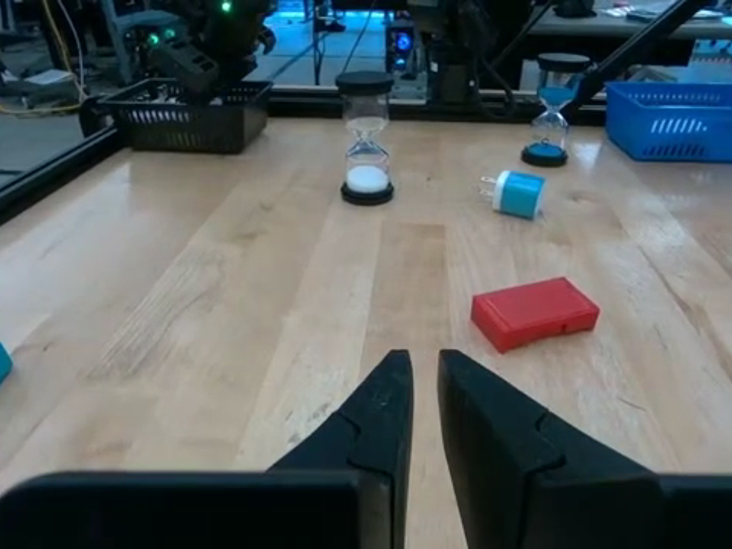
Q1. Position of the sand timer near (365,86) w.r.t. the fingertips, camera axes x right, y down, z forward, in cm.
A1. [-1.7, -16.5, 26.2]

